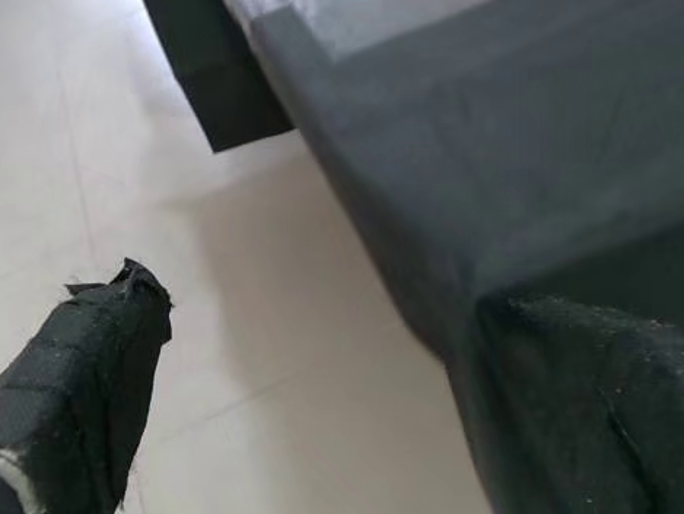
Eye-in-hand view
lens-to-spot at pixel (652, 94) distance: 13.2 cm
farther from camera (the spot at pixel (263, 438) vs the spot at pixel (673, 187)): the spot at pixel (263, 438)
the spot at pixel (573, 143) depth estimate: 12.6 cm
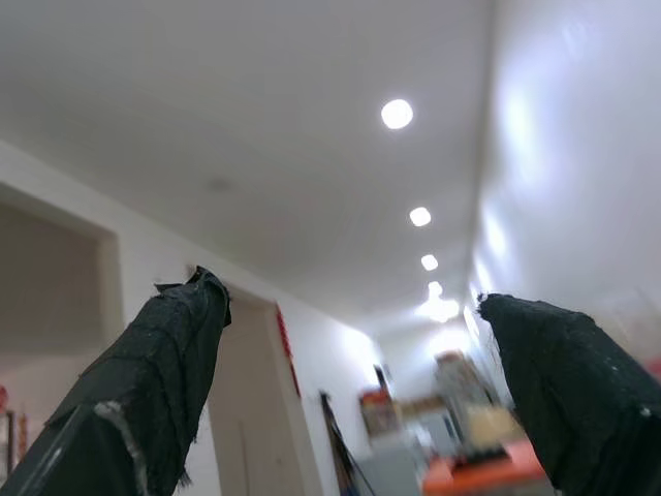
lens-to-spot at pixel (579, 388) distance: 6.9 cm
the spot at pixel (156, 300) depth estimate: 8.0 cm
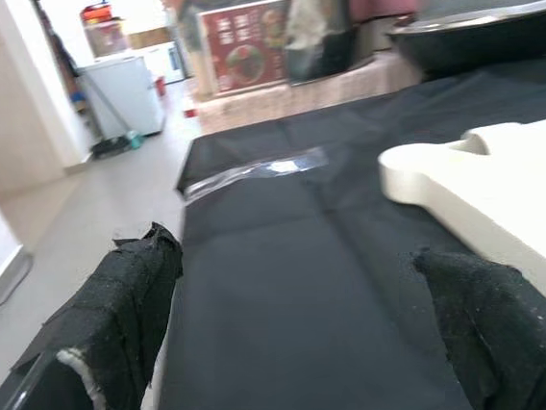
lens-to-spot at pixel (344, 342) distance: 21.6 cm
the spot at pixel (214, 137) depth estimate: 64.9 cm
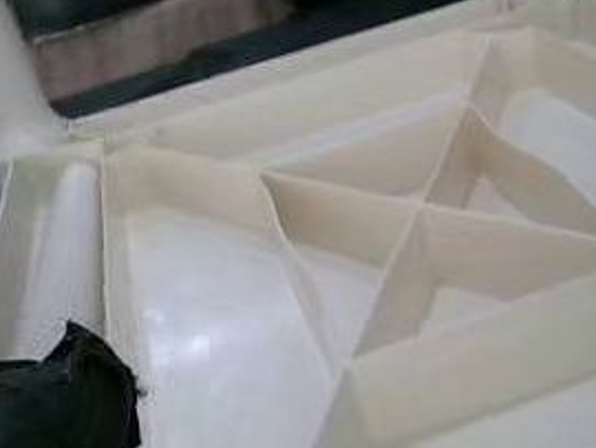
lens-to-spot at pixel (566, 393) distance: 25.3 cm
the spot at pixel (47, 385) depth estimate: 8.9 cm
